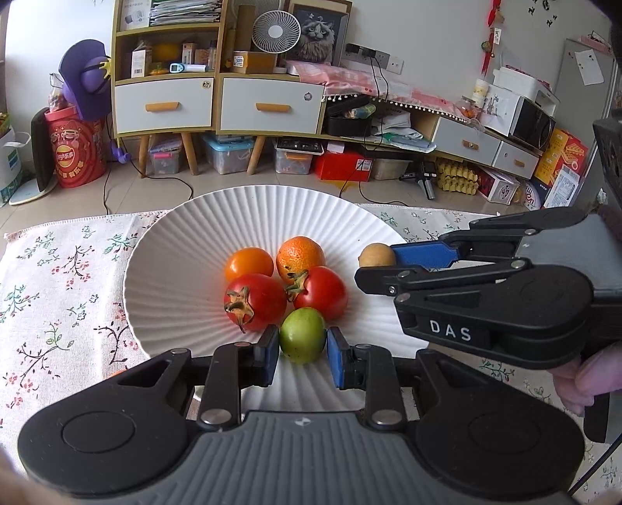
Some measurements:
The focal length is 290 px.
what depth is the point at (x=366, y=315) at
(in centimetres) 19.0cm
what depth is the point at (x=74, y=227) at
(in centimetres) 24.0cm
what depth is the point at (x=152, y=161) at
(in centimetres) 93.9cm
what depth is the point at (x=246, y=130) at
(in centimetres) 92.9cm
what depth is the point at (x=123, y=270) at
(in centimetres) 20.5cm
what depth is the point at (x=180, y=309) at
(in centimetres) 16.5cm
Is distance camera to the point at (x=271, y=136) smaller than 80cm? No
